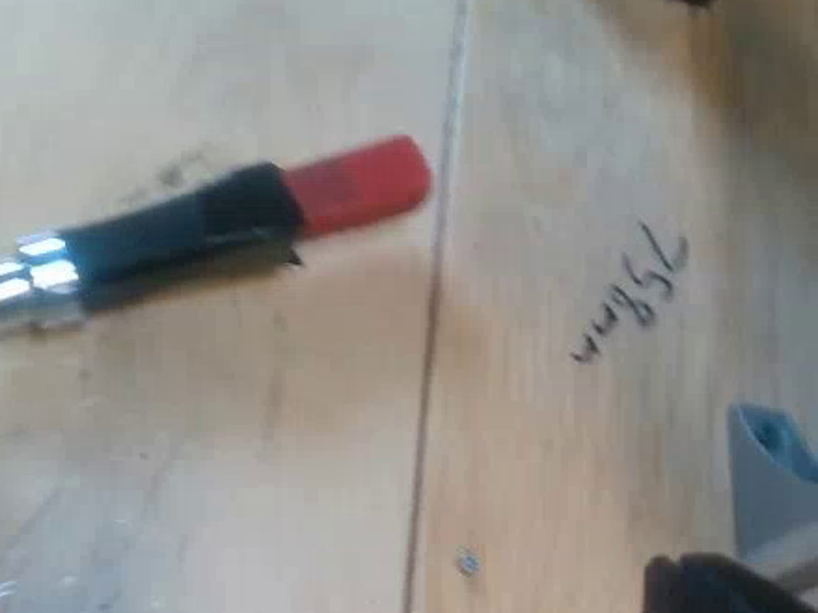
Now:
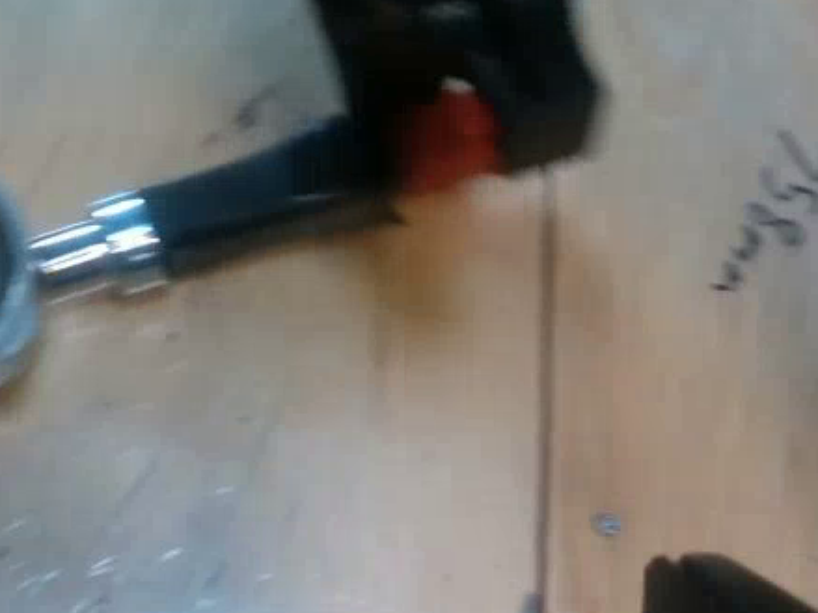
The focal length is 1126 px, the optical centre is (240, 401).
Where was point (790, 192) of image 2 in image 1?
[647, 279]
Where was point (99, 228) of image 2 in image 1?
[24, 265]
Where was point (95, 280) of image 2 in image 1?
[18, 313]
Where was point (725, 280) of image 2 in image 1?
[584, 351]
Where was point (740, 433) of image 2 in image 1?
[591, 490]
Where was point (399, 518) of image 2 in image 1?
[282, 553]
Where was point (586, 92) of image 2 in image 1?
moved
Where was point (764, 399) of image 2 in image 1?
[614, 461]
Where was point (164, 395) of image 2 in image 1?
[72, 430]
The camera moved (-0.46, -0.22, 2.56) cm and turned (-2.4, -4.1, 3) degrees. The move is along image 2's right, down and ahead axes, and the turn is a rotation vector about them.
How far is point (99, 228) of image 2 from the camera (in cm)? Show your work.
In image 1: (24, 265)
Lens distortion: small
Without the rotation = (24, 265) rotated by (2.4, 4.1, -3) degrees = (98, 228)
Parallax in x = 98 - 99 = -1 px, too small to triangulate
Estimated depth ≈ 29.8 cm
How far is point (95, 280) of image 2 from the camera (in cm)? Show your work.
In image 1: (18, 313)
Lens distortion: small
Without the rotation = (18, 313) rotated by (2.4, 4.1, -3) degrees = (94, 276)
Parallax in y = 276 - 280 = -4 px, too small to triangulate
Estimated depth ≈ 30.6 cm
